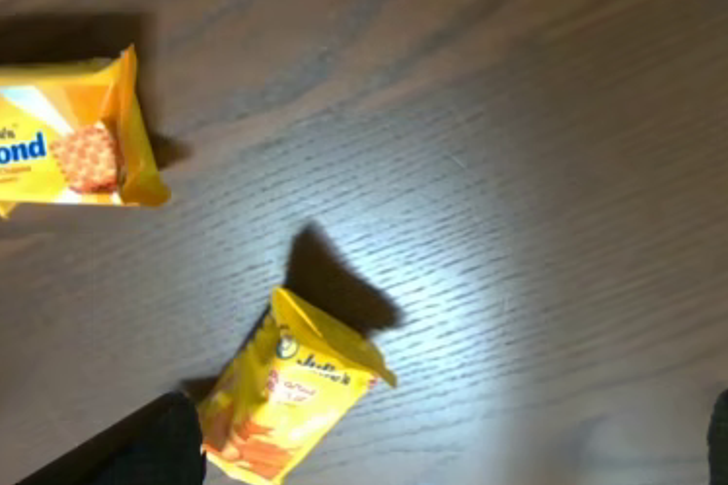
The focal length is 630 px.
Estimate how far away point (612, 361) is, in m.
0.288
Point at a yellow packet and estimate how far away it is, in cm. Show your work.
Pixel: (55, 133)
Endpoints: (41, 65), (57, 201)
Span in the image = sqrt((57 - 41)^2 + (201 - 65)^2) = 137 px
Real span ≈ 4.8 cm
Distance from the camera = focal length * real span / span in the image = 630 * 4.8 / 137 = 22.1 cm
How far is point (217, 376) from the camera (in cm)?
29.7
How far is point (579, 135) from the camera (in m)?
0.240
